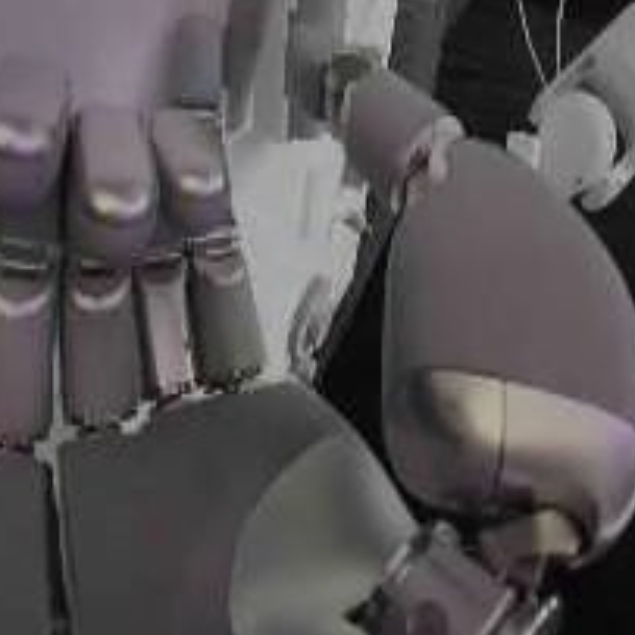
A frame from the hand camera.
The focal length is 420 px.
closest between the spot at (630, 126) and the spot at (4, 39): spot at (4, 39)
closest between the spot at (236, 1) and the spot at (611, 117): spot at (236, 1)
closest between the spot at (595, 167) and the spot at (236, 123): spot at (236, 123)
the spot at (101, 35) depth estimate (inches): 3.5
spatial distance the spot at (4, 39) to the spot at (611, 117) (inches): 19.6
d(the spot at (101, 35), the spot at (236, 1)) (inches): 2.1
